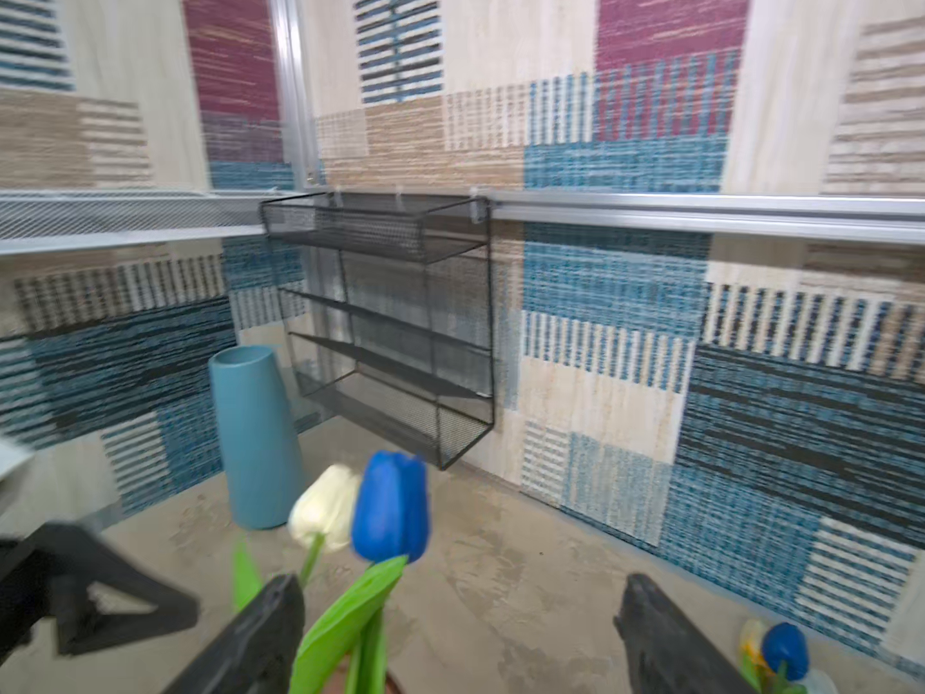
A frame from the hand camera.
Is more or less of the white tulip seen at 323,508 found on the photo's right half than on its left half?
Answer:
less
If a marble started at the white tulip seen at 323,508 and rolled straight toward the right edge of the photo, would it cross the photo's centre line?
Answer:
yes
